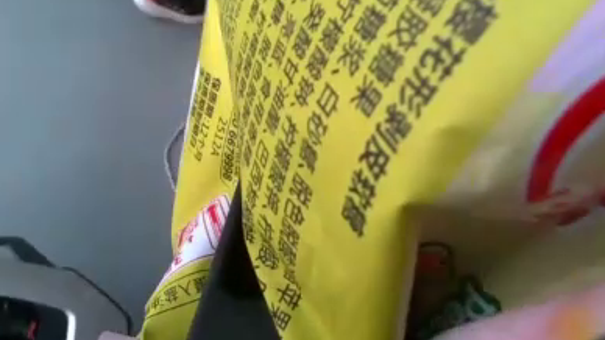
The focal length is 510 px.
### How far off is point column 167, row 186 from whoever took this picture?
Roughly 132.4cm.

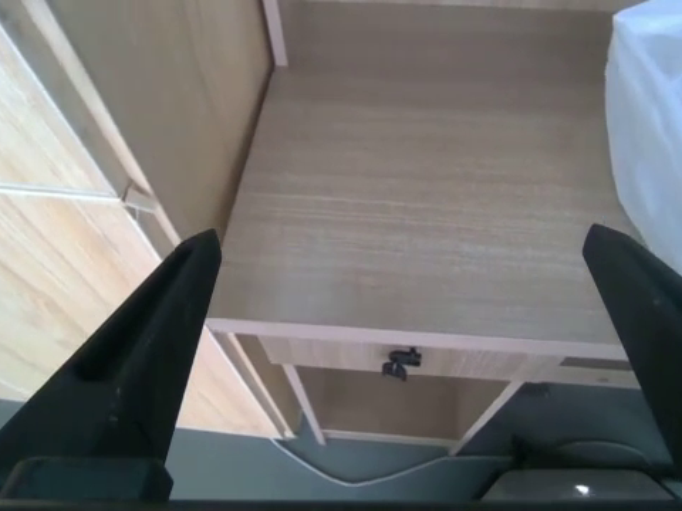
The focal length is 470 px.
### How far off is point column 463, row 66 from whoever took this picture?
Roughly 54.7cm.

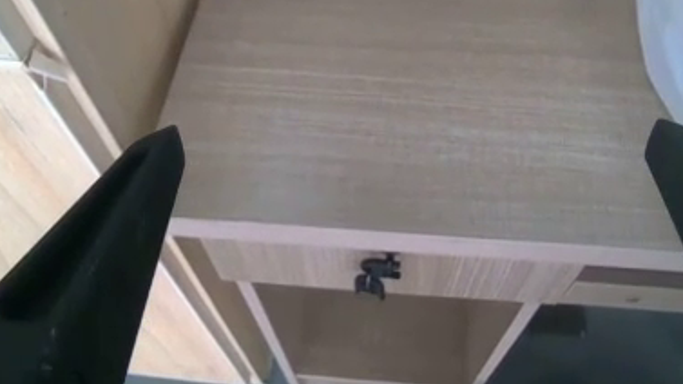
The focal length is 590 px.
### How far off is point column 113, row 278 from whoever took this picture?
Roughly 9.6cm.

